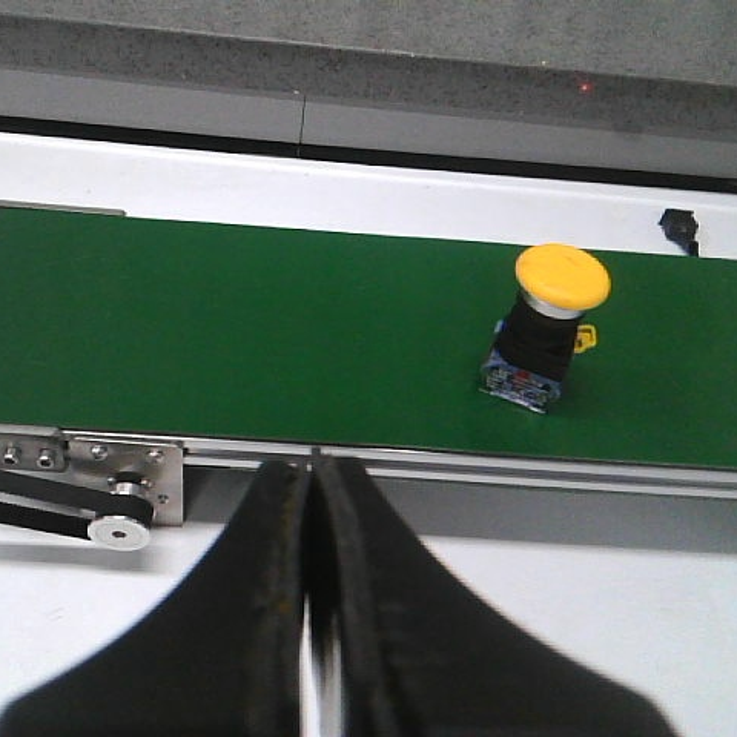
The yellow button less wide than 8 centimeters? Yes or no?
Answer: yes
